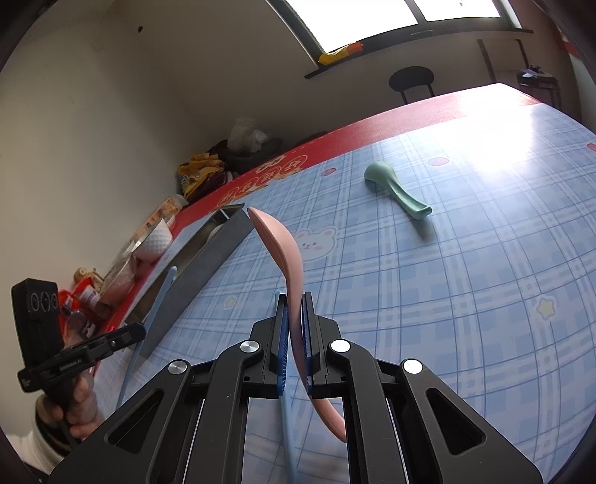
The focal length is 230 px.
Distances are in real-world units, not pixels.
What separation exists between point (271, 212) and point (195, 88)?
1381mm

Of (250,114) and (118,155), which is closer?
(118,155)

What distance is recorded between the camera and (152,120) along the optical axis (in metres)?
0.993

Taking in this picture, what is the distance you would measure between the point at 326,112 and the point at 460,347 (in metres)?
1.293

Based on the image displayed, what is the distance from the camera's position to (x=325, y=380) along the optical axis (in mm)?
66

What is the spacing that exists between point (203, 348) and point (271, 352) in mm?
177

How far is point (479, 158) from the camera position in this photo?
7.24 inches

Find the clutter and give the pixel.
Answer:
(111,275)

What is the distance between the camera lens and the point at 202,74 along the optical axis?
41.54 inches

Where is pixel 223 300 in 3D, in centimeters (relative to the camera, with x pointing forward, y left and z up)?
(25.6, 8.3, -6.2)

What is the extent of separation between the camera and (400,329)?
12.7 cm

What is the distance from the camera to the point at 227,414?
0.158 feet

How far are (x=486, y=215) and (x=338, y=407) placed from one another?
0.595 ft

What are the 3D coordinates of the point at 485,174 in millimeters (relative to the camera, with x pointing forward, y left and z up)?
(165, -195, 74)

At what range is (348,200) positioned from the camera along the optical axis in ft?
0.875

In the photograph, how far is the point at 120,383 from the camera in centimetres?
24.3

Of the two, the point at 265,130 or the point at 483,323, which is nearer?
the point at 483,323

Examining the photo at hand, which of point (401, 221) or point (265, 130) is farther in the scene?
point (265, 130)
